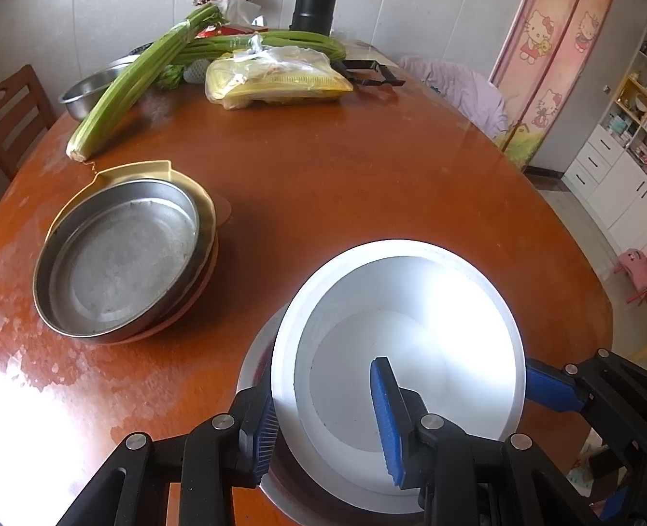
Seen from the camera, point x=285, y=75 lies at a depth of 14.6 in.
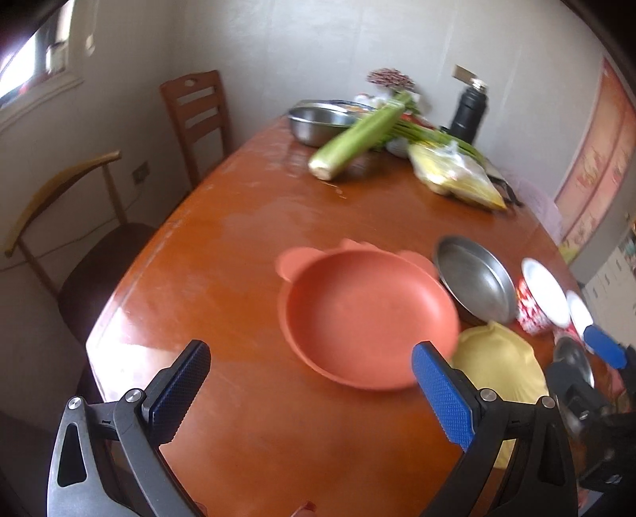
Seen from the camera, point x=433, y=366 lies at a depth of 3.4 in.
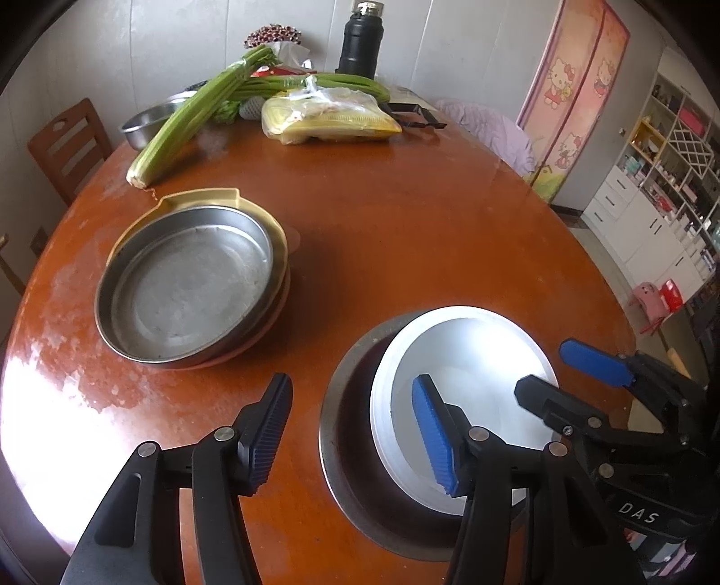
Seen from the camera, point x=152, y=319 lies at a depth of 6.1 in.
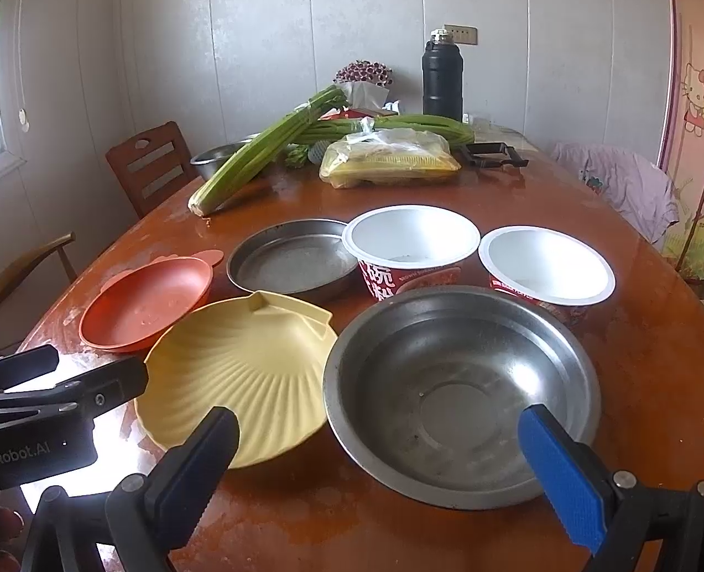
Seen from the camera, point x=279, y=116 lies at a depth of 46.6 in.
